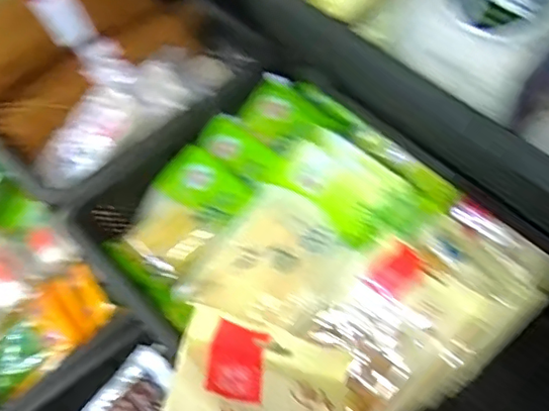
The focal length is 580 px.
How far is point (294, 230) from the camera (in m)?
0.633
